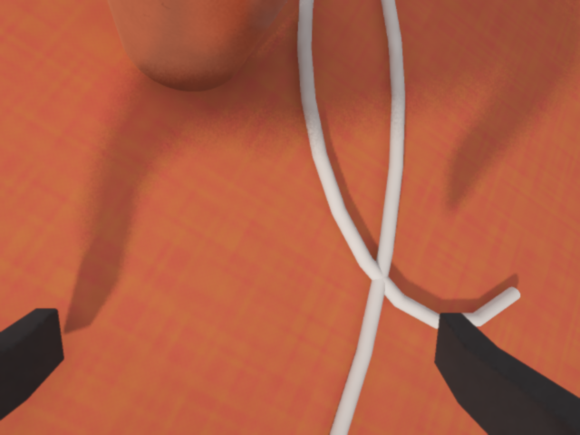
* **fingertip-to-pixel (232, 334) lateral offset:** Left by 0.8 centimeters
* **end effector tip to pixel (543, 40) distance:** 21.0 centimeters
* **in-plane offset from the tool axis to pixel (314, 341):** Right by 2.0 centimeters, down by 1.8 centimeters
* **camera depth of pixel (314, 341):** 14.9 centimeters
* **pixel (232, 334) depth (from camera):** 14.1 centimeters
